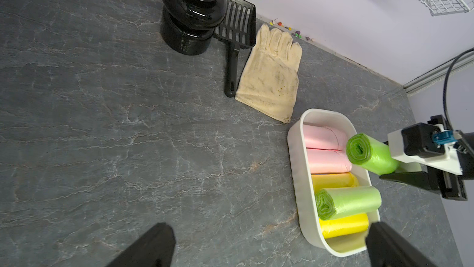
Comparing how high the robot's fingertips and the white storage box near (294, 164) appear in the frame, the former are lower.
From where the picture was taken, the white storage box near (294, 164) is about 0.404 metres away.
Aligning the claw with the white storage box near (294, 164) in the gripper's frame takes 0.056 metres right and 0.172 metres down.
